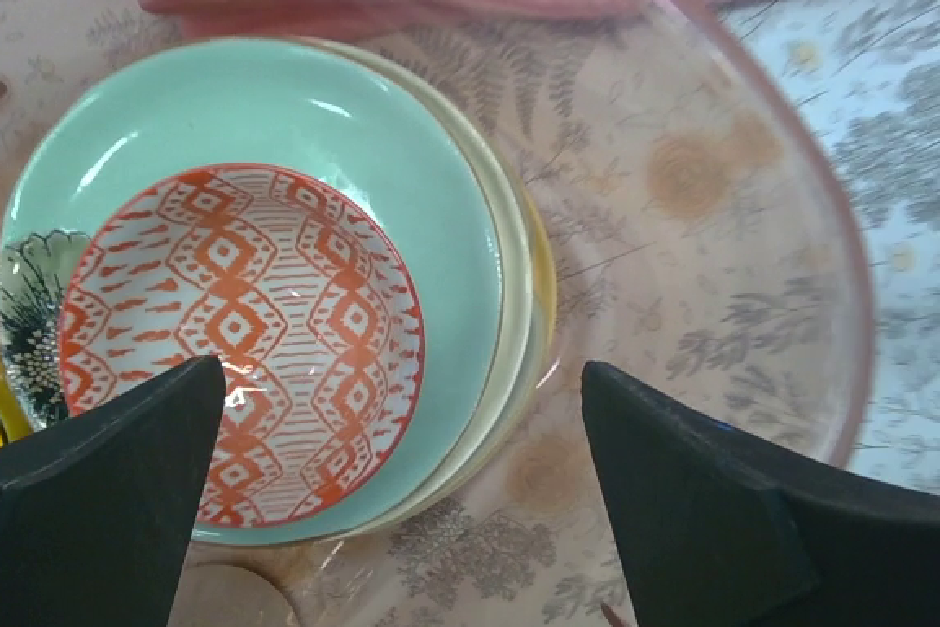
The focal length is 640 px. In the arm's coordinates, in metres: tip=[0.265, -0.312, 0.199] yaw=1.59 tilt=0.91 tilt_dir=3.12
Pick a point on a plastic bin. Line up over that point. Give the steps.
Plastic bin: pixel (786, 228)
Where the gripper would land: (392, 359)
Gap right in the image ≈ 0.208 m
Gap up in the image ≈ 0.062 m
Image right, in the arm's axes = (cos(yaw), sin(yaw)) = (cos(1.59), sin(1.59)) = (-0.019, 1.000)
Image up, in the arm's axes = (-sin(yaw), cos(yaw)) = (-1.000, -0.019)
Move = gap right * image right + gap up * image up = 0.208 * (-0.019, 1.000) + 0.062 * (-1.000, -0.019) = (-0.066, 0.207) m
New position = tip + move = (0.265, -0.312) + (-0.066, 0.207) = (0.199, -0.105) m
Distance to move = sqrt((-0.066)^2 + 0.207^2) = 0.217 m
Lined up already (within 0.02 m)? 0.217 >= 0.02, so no
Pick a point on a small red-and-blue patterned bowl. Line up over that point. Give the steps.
Small red-and-blue patterned bowl: pixel (240, 350)
Where the gripper would land: (392, 359)
Gap right in the image ≈ -0.058 m
Gap up in the image ≈ 0.001 m
Image right, in the arm's axes = (cos(yaw), sin(yaw)) = (cos(1.59), sin(1.59)) = (-0.019, 1.000)
Image up, in the arm's axes = (-sin(yaw), cos(yaw)) = (-1.000, -0.019)
Move = gap right * image right + gap up * image up = -0.058 * (-0.019, 1.000) + 0.001 * (-1.000, -0.019) = (0.000, -0.058) m
New position = tip + move = (0.265, -0.312) + (0.000, -0.058) = (0.265, -0.370) m
Distance to move = sqrt(0.000^2 + (-0.058)^2) = 0.058 m
Lined up already (within 0.02 m)? 0.058 >= 0.02, so no
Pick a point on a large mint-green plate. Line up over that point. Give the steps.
Large mint-green plate: pixel (386, 149)
Where the gripper would land: (392, 359)
Gap right in the image ≈ -0.001 m
Gap up in the image ≈ 0.080 m
Image right, in the arm's axes = (cos(yaw), sin(yaw)) = (cos(1.59), sin(1.59)) = (-0.019, 1.000)
Image up, in the arm's axes = (-sin(yaw), cos(yaw)) = (-1.000, -0.019)
Move = gap right * image right + gap up * image up = -0.001 * (-0.019, 1.000) + 0.080 * (-1.000, -0.019) = (-0.080, -0.003) m
New position = tip + move = (0.265, -0.312) + (-0.080, -0.003) = (0.185, -0.315) m
Distance to move = sqrt((-0.080)^2 + (-0.003)^2) = 0.080 m
Lined up already (within 0.02 m)? 0.080 >= 0.02, so no
